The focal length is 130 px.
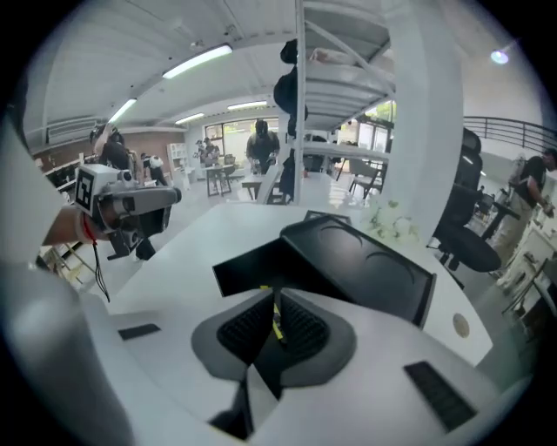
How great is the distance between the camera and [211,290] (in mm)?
213

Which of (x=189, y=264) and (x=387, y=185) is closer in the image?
(x=189, y=264)

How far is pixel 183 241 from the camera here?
1.092ft

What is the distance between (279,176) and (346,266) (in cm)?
58.5

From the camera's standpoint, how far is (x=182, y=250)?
30.2cm

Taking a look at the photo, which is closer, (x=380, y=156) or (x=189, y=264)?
(x=189, y=264)

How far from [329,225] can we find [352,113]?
142.4 cm

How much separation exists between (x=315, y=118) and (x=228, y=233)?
1.65 metres

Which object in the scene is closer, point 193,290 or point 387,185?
point 193,290

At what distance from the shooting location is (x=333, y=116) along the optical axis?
3.727 feet

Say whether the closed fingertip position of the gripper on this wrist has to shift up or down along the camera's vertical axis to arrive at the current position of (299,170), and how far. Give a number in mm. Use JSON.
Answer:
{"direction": "up", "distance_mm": 303}

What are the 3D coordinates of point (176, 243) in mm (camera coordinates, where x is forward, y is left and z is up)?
(324, 304, -60)

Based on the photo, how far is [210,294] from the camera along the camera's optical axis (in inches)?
8.06

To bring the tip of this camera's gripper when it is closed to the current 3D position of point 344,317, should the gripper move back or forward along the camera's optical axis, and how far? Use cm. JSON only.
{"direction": "back", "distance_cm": 4.6}

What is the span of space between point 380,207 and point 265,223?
0.37 metres

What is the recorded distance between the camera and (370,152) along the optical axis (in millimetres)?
540

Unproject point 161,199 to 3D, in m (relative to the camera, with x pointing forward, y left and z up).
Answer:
(0.151, 0.172, 0.035)

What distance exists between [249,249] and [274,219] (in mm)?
173

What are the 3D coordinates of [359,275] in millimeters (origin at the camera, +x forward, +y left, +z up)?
(159, -110, -73)

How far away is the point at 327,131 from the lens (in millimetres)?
1861

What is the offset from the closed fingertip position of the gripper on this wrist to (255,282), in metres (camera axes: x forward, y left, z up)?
(0.123, 0.038, -0.058)

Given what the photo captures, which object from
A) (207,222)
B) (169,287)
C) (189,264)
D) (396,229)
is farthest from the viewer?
(207,222)

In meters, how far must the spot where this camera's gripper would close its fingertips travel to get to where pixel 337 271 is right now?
0.11

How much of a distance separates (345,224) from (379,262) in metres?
0.11

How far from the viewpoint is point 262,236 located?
1.227 ft

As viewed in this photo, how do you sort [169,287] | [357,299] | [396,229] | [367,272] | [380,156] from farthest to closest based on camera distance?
[380,156] > [396,229] > [169,287] > [367,272] > [357,299]

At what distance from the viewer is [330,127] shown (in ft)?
5.39
